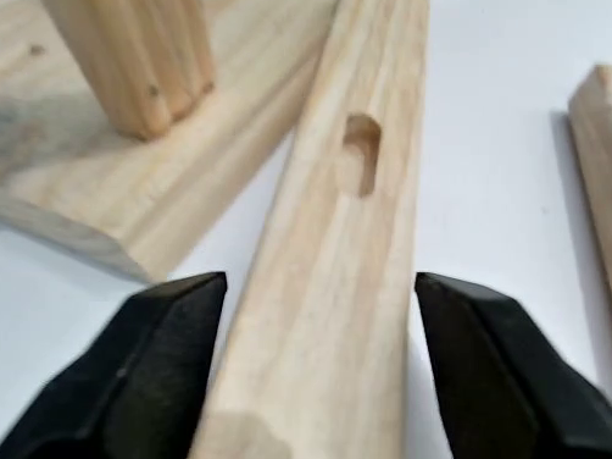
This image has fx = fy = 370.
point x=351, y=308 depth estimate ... 9cm
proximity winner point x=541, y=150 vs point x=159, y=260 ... point x=159, y=260
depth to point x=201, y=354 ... 8cm
